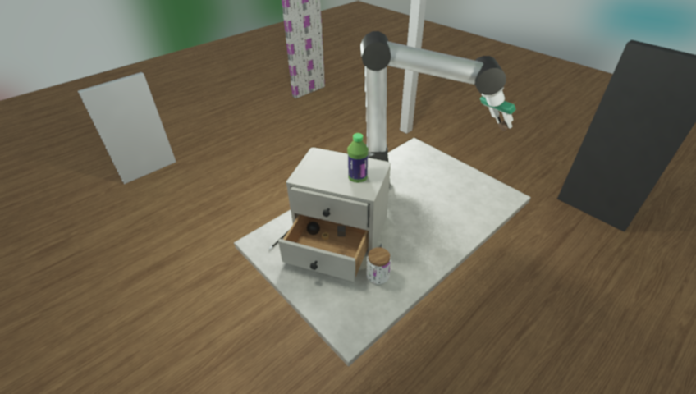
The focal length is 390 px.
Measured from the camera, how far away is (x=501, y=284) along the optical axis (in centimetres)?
232.2

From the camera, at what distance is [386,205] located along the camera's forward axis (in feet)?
5.138

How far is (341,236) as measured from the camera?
1522mm

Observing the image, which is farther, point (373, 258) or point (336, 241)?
point (336, 241)

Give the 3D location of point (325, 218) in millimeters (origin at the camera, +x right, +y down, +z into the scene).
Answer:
(-81, 78, 1409)

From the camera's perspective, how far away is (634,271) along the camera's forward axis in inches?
93.80

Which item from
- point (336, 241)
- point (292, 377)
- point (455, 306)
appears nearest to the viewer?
point (336, 241)

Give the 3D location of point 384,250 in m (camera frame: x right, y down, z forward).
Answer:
(0.125, 0.183, 1.346)

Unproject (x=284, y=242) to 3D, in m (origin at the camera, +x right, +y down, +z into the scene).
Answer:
(-0.218, 0.156, 1.356)

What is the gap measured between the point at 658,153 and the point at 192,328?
279.4 cm

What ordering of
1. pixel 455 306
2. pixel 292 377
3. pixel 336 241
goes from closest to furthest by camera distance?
pixel 336 241
pixel 292 377
pixel 455 306

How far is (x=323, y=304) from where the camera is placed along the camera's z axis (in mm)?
1316

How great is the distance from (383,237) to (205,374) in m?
1.173

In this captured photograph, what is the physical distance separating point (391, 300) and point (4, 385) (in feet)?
6.518

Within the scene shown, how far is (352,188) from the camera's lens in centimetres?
134.3

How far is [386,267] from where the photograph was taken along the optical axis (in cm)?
132.1

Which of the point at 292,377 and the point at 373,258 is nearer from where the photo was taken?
the point at 373,258

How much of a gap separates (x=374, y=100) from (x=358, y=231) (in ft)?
1.645

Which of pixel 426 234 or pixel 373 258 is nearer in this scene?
pixel 373 258

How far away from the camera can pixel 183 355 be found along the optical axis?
6.610ft

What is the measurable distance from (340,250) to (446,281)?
111.1 centimetres

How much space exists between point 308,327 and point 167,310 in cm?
80.5

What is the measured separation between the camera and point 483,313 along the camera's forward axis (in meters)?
2.176
